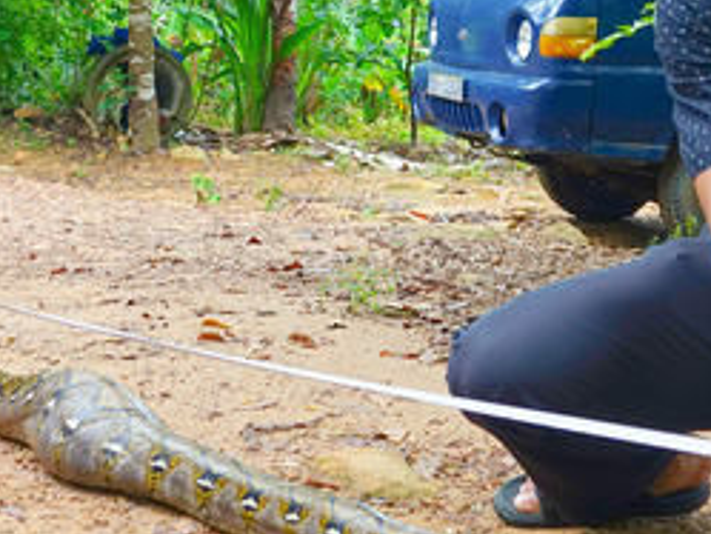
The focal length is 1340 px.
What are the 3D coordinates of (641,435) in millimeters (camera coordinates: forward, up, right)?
(2226, -263, 449)

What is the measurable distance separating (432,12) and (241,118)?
5.71m

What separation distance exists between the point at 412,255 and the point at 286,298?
62.5 inches

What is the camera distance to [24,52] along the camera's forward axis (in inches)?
512

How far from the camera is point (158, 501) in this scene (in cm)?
345

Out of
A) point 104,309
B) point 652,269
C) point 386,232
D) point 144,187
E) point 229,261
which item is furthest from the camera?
point 144,187

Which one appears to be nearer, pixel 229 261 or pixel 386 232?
pixel 229 261

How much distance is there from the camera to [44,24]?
12956 mm

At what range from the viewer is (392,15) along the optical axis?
13.8 metres

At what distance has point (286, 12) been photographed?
1456 cm

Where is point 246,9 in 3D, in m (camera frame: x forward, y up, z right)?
(14.19, 2.77, -1.17)

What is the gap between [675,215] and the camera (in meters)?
7.88

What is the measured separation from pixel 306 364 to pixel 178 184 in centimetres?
664

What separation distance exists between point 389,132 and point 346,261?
29.2ft

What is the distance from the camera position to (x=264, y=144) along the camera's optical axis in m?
13.8

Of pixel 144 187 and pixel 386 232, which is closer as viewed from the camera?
pixel 386 232

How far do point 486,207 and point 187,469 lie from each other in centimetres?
736

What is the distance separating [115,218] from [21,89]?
16.3ft

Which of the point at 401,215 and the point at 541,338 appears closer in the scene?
the point at 541,338

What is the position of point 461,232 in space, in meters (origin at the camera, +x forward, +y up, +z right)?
(8.77, 0.23, 0.67)

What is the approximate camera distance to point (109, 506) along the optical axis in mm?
3442

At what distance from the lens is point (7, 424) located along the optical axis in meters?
3.94

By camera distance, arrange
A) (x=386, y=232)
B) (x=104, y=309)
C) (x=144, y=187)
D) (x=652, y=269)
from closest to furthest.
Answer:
(x=652, y=269) < (x=104, y=309) < (x=386, y=232) < (x=144, y=187)
